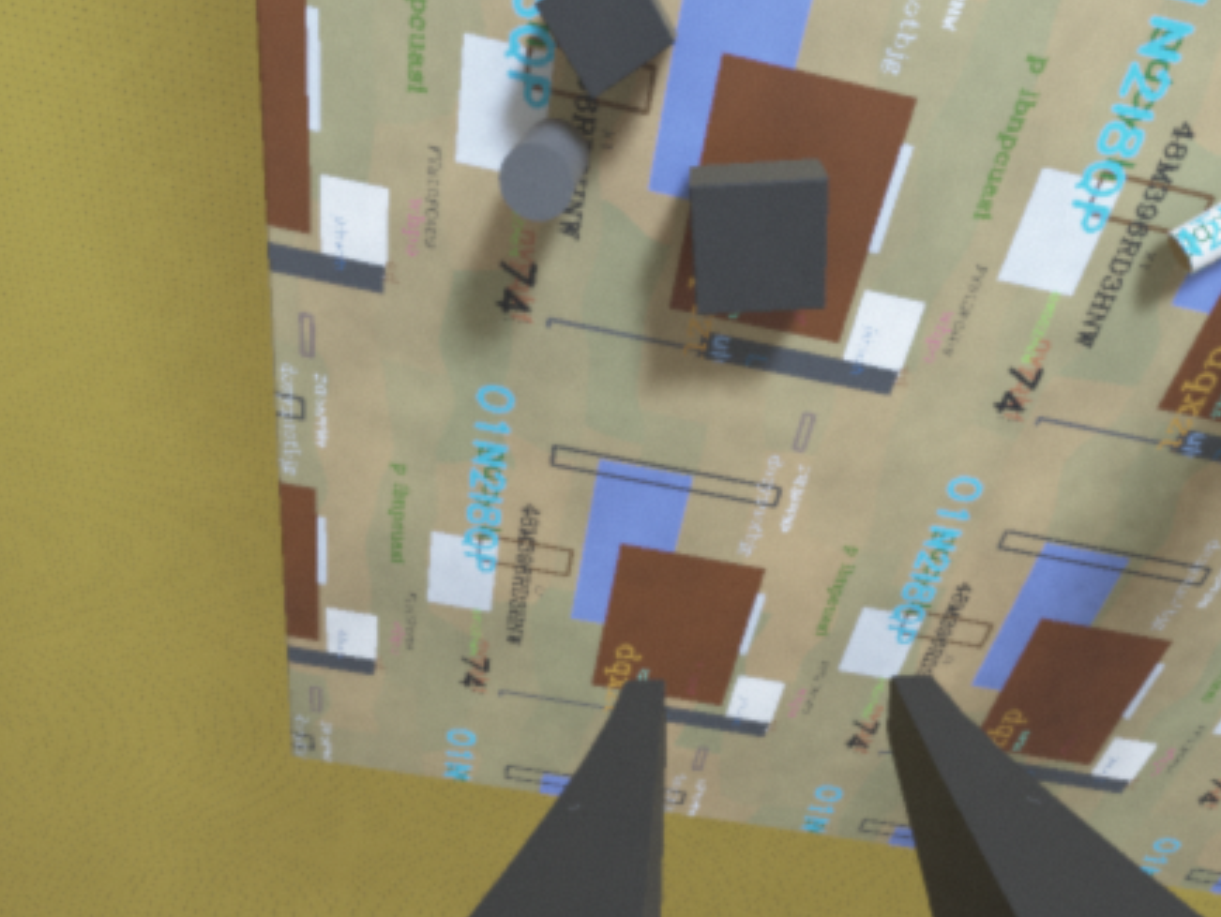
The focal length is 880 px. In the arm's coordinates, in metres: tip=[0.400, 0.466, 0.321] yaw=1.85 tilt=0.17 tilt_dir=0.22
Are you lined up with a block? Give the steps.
Block: pixel (758, 237)
Spot straight below the gripper: (730, 244)
Offset right in the image ≈ 0.010 m
Offset up in the image ≈ 0.002 m
Image right, in the arm's axes = (cos(yaw), sin(yaw)) = (cos(1.85), sin(1.85)) = (-0.276, 0.961)
Image up, in the arm's axes = (-sin(yaw), cos(yaw)) = (-0.961, -0.276)
Move = offset right × image right + offset up × image up = 0.010 × (-0.276, 0.961) + 0.002 × (-0.961, -0.276) = (-0.005, 0.009) m
New position = tip + move = (0.400, 0.466) + (-0.005, 0.009) = (0.395, 0.475) m
Distance to move = √((-0.005)² + 0.009²) = 0.010 m
Lined up (within 0.02 m)? 0.010 < 0.02, so yes
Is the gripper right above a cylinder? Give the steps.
Cylinder: pixel (544, 170)
Spot straight below the gripper: (730, 244)
Offset right in the image ≈ -0.062 m
Offset up in the image ≈ 0.030 m
Image right, in the arm's axes = (cos(yaw), sin(yaw)) = (cos(1.85), sin(1.85)) = (-0.276, 0.961)
Image up, in the arm's axes = (-sin(yaw), cos(yaw)) = (-0.961, -0.276)
Move = offset right × image right + offset up × image up = -0.062 × (-0.276, 0.961) + 0.030 × (-0.961, -0.276) = (-0.012, -0.068) m
New position = tip + move = (0.400, 0.466) + (-0.012, -0.068) = (0.388, 0.398) m
Distance to move = √((-0.012)² + (-0.068)²) = 0.069 m
Lined up (within 0.02 m)? 0.069 ≥ 0.02, so no
